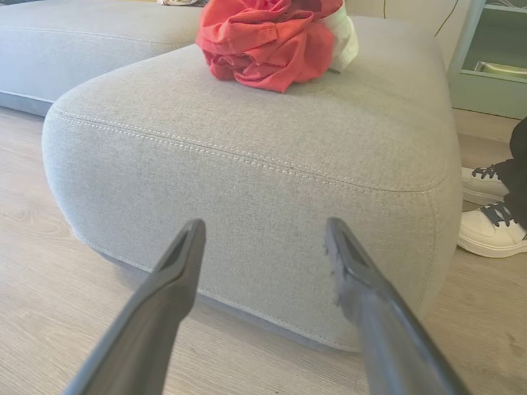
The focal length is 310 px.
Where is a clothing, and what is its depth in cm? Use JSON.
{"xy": [266, 43], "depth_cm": 34.4}
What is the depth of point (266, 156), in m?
0.31
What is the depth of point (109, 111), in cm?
37.4
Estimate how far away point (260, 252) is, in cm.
33.6
